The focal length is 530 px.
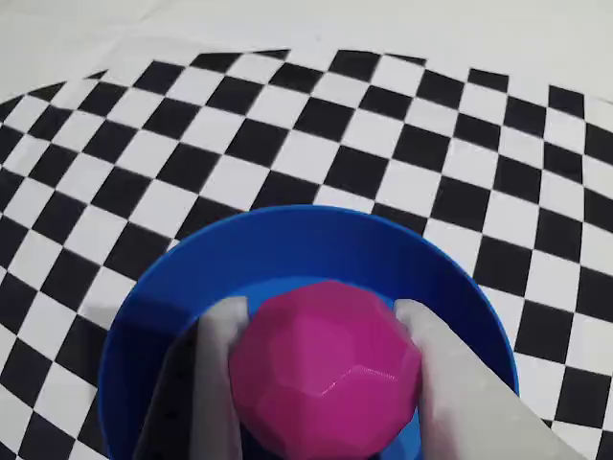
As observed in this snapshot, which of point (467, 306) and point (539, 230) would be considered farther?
point (539, 230)

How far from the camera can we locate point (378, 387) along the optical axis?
8.4cm

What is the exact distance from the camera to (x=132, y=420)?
11.8cm

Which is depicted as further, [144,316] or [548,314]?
[548,314]

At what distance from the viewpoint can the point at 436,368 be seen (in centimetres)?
9.0

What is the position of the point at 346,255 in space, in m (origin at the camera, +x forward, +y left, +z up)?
(0.158, -0.001, -0.009)

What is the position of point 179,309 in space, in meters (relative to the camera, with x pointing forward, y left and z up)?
(0.149, 0.049, -0.025)

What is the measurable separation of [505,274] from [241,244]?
9.0cm

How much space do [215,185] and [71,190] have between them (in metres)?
0.062

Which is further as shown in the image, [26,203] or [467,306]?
[26,203]

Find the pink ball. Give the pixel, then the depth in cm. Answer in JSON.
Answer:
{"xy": [326, 378], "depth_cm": 8.1}

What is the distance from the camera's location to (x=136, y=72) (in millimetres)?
222

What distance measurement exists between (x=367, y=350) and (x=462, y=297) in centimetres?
5.7

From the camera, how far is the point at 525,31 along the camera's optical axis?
25.4 centimetres

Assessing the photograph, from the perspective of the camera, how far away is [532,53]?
0.798 ft

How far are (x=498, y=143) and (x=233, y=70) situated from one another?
0.394 feet

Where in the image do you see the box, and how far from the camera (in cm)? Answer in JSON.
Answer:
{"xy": [304, 230], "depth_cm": 14.8}

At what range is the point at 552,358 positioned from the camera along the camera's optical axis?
0.159 metres

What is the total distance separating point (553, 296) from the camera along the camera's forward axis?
0.171 metres
